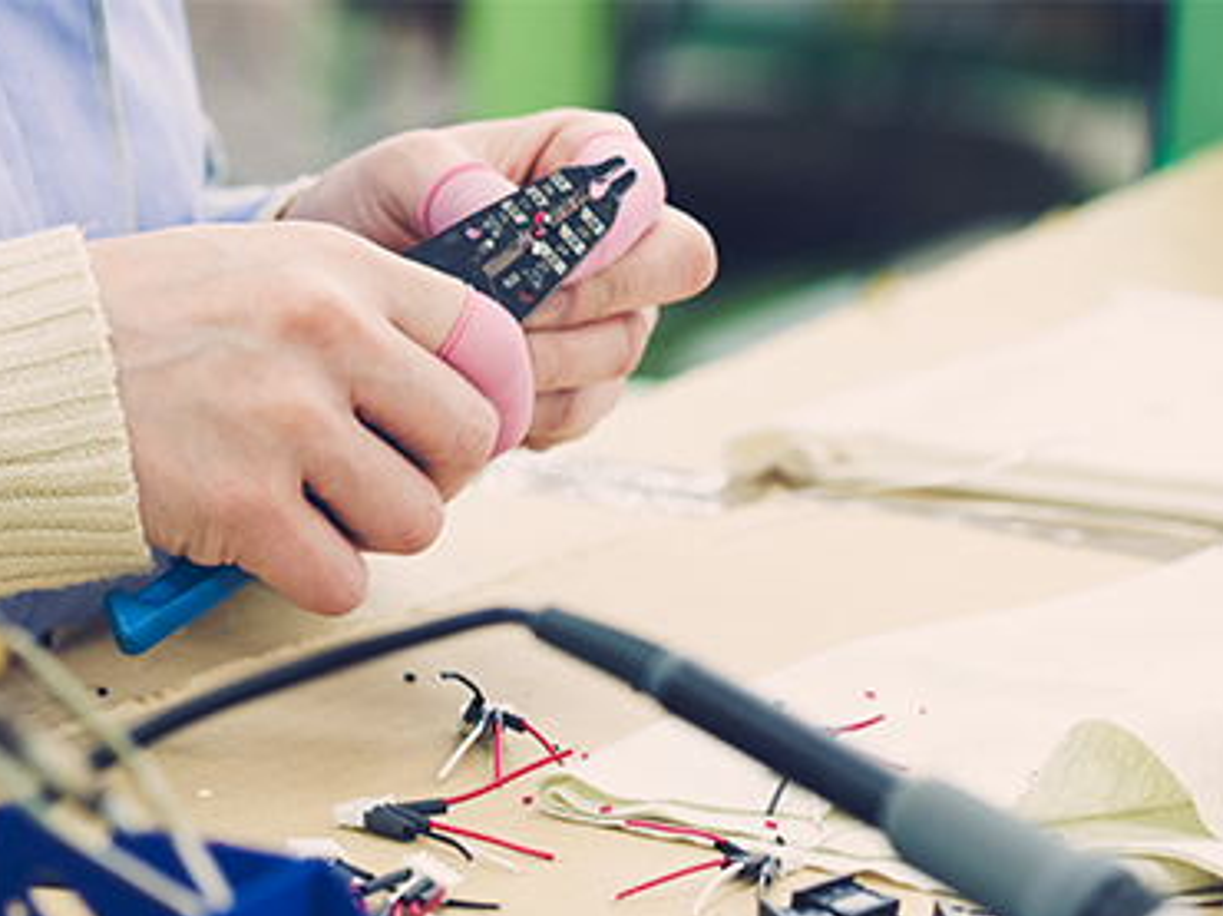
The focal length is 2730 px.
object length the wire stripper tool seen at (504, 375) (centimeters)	20.6
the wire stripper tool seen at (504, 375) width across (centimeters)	6.4
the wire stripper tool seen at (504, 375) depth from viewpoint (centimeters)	78.4
